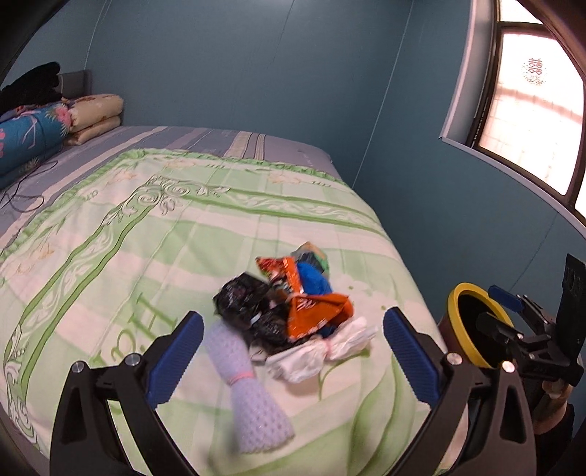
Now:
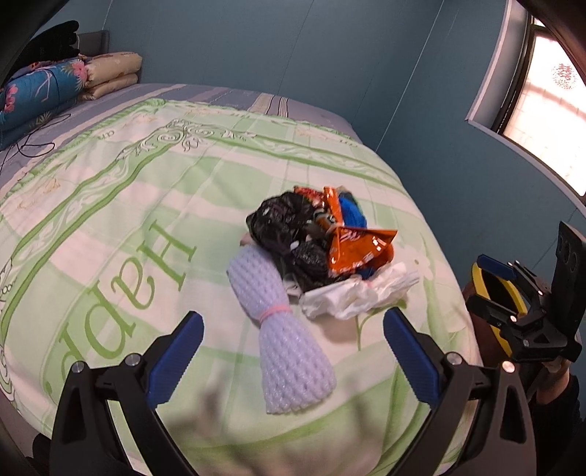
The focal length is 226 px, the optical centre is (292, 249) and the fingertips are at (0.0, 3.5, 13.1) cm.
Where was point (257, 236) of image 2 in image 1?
[222, 315]
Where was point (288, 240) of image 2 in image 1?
[248, 317]
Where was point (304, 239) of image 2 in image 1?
[268, 307]
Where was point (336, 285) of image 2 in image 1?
[295, 349]
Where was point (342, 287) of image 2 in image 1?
[298, 351]
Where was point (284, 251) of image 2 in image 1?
[245, 327]
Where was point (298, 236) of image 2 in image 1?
[259, 308]
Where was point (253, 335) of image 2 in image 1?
[227, 393]
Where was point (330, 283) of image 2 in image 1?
[290, 347]
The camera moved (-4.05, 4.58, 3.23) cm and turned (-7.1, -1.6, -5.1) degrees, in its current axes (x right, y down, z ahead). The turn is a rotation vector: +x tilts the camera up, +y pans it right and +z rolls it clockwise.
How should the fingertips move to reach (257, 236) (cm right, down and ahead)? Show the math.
Same point in image 1: (222, 315)
Lens distortion: too large to triangulate
Estimated depth: about 19.5 cm
Right of the camera = (x - centre x) * depth / focal length = (257 - 292) * 19.5 / 226 = -3.0 cm
Down from the camera = (y - centre y) * depth / focal length = (236 - 249) * 19.5 / 226 = -1.1 cm
From the fingertips = (right, down, depth) - fingertips = (-3.0, -1.1, 19.5) - (0.0, 3.5, 13.1) = (-3.0, -4.6, 6.4) cm
Between the fingers? no
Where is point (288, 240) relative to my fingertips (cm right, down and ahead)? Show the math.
Same point in image 1: (248, 317)
Lens distortion: too large to triangulate
Estimated depth: about 19.8 cm
Right of the camera = (x - centre x) * depth / focal length = (288 - 292) * 19.8 / 226 = -0.4 cm
Down from the camera = (y - centre y) * depth / focal length = (240 - 249) * 19.8 / 226 = -0.8 cm
From the fingertips = (right, down, depth) - fingertips = (-0.4, -0.8, 19.8) - (0.0, 3.5, 13.1) = (-0.4, -4.3, 6.7) cm
Between the fingers? no
